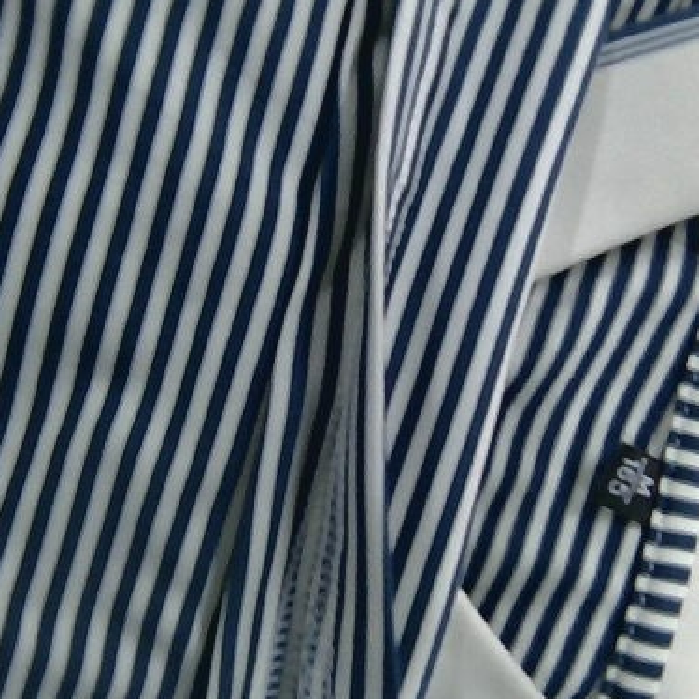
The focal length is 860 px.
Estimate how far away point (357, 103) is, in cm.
16.0
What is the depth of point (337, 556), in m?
0.161
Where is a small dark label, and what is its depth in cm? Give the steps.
Pixel: (628, 475)
Opposite edges: (618, 511), (639, 449)
Apparent size = sqrt((639 - 618)^2 + (511 - 449)^2) = 65 px
True size: about 1.4 cm
Depth = focal length * true size / apparent size = 860 * 1.4 / 65 = 18.5 cm
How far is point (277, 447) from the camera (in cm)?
16.1
